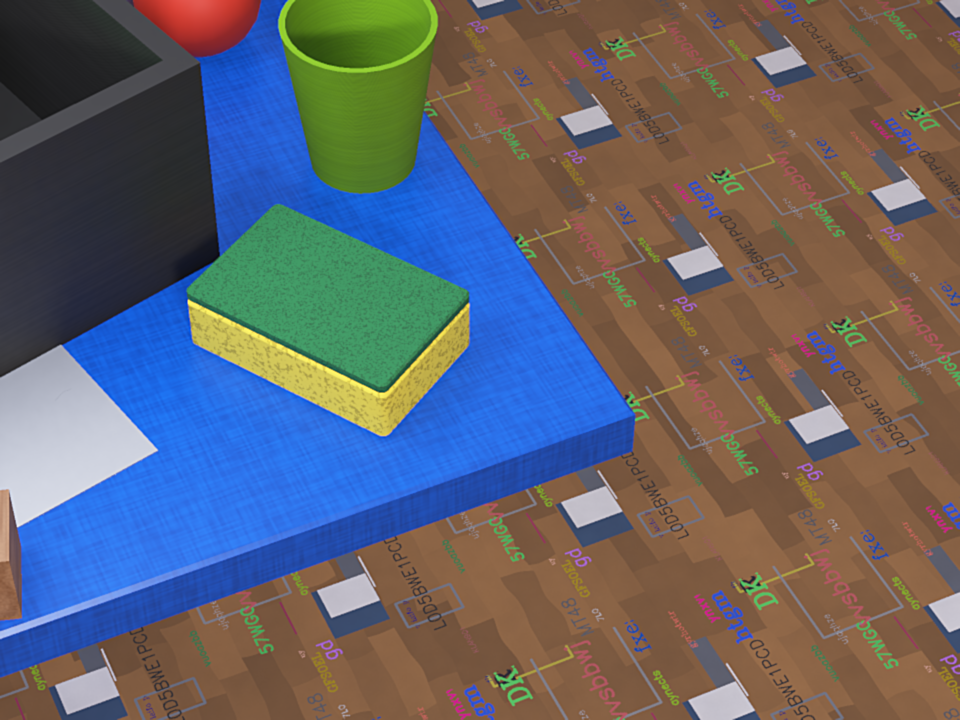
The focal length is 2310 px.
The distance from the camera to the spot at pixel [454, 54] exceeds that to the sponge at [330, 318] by 1.16 meters.
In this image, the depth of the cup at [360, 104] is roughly 1.08 meters.
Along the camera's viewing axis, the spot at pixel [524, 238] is 2.01 meters out.
